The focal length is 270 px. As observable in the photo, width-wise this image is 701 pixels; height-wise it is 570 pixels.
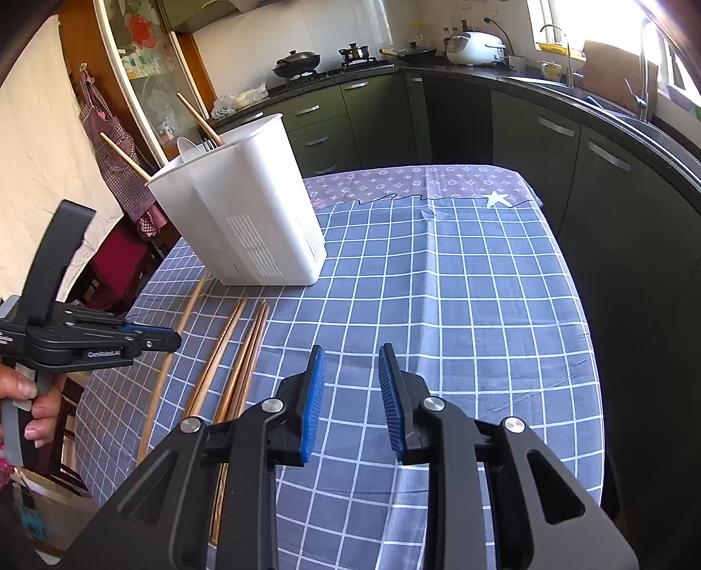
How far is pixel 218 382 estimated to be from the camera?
222mm

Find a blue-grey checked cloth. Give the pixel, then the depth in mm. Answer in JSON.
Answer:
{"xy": [460, 285], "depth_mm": 227}

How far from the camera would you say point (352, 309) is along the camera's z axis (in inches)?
9.44

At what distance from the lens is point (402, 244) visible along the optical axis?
278 mm

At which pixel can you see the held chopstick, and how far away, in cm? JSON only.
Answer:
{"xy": [186, 312], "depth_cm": 29.0}

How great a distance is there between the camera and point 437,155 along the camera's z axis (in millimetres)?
1355

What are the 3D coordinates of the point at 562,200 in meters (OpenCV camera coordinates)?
(0.602, -0.249, 0.551)

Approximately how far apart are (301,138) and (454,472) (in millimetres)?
1789

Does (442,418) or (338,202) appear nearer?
(442,418)

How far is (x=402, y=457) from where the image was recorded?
6.6 centimetres

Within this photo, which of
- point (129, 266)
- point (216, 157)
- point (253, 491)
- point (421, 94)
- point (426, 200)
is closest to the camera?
point (253, 491)

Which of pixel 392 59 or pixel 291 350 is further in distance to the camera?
pixel 392 59

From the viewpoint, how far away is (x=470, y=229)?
10.58 inches

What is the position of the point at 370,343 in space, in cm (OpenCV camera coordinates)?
(1.8, 4.3, 21.3)

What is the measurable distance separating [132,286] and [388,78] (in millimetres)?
1873

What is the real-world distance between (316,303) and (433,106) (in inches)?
54.06

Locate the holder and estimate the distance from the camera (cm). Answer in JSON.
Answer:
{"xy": [246, 219], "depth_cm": 20.8}

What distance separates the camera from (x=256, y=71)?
4.772ft

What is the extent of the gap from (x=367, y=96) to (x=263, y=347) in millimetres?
1671

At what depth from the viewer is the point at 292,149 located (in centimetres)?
155.2
